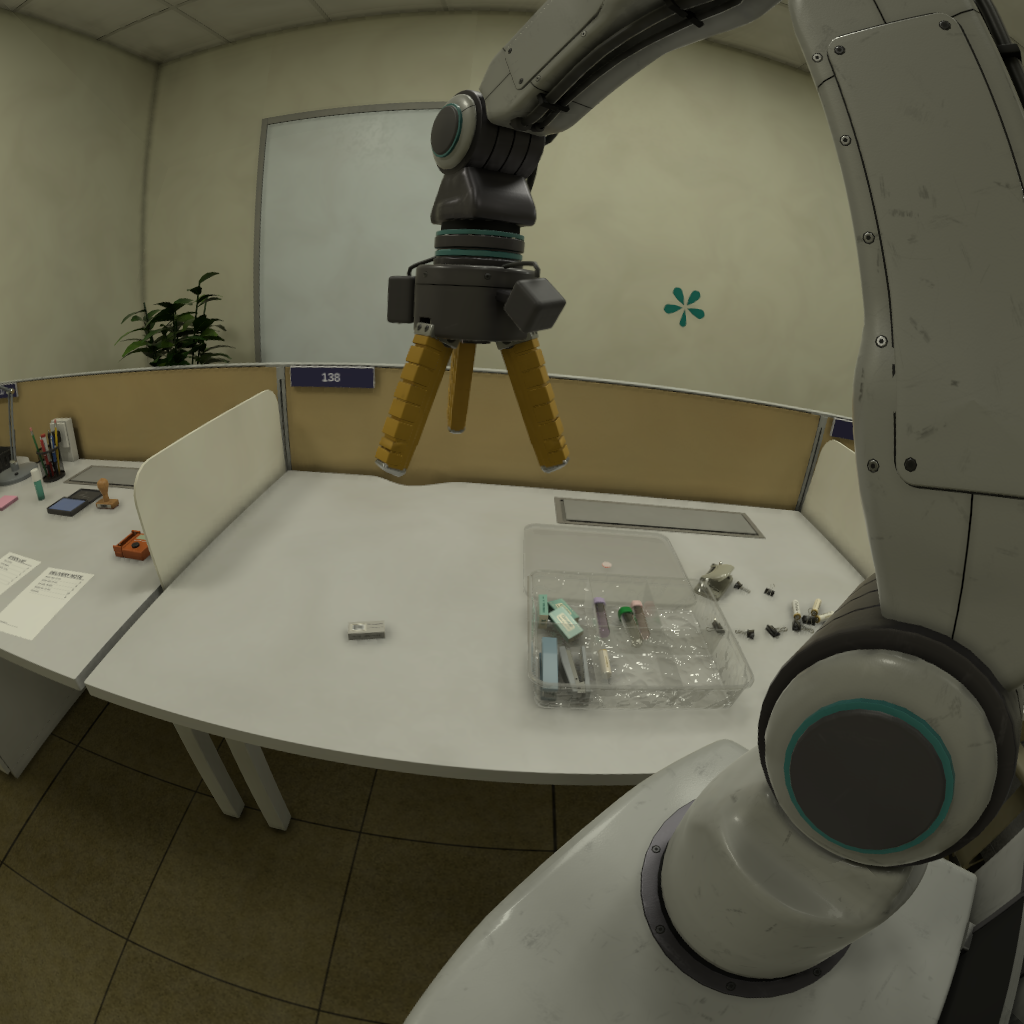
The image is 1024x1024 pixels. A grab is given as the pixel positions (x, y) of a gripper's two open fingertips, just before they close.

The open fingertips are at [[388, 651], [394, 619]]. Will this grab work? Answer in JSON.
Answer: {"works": false, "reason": "misses"}

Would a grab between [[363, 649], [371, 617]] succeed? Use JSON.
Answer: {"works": true}

